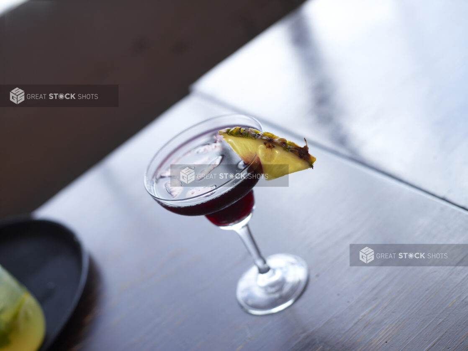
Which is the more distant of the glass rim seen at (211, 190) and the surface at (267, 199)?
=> That's the surface at (267, 199).
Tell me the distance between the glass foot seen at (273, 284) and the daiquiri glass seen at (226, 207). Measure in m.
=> I'd say 0.095m.
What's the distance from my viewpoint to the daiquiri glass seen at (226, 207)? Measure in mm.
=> Estimated at 606mm.
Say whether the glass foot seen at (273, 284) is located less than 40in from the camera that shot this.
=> Yes.
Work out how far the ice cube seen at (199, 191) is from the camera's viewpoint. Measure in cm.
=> I'd say 60.0cm.
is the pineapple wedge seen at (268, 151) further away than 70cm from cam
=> No.
